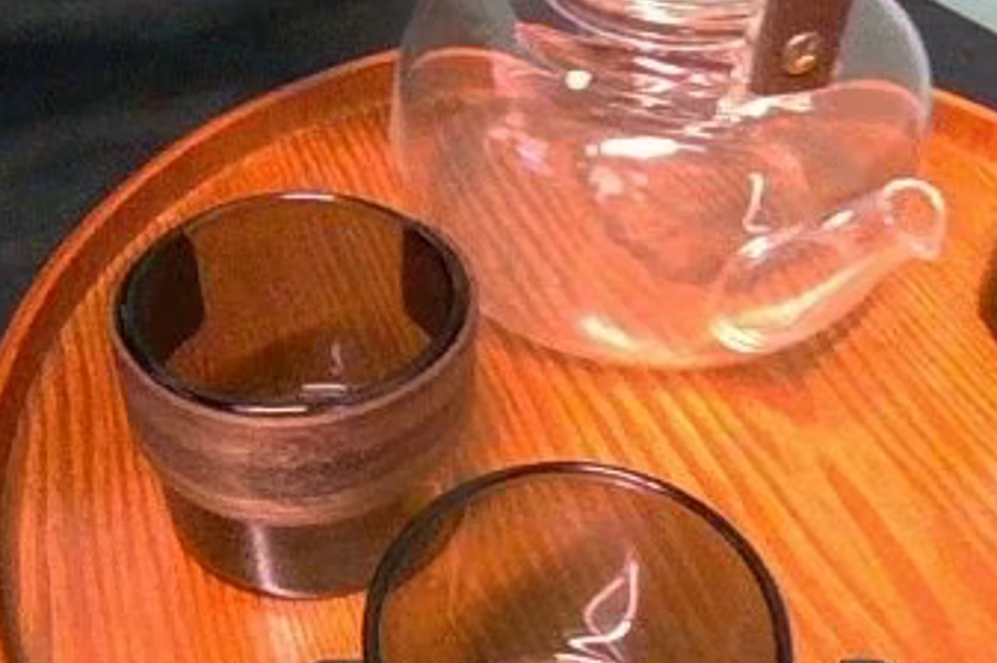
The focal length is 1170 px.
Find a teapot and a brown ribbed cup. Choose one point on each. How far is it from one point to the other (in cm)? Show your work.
Teapot: at (661, 119), depth ≈ 26.0 cm
Brown ribbed cup: at (294, 330), depth ≈ 27.5 cm
Difference in the image plane ≈ 9.7 cm
Depth difference = 27.5 - 26.0 = 1.5 cm
Total distance = √(difference in the image plane² + depth difference²) = √(9.7² + 1.5²) = 9.8 cm
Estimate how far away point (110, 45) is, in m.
0.42
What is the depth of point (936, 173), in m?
0.38
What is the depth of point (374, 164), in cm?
36.5
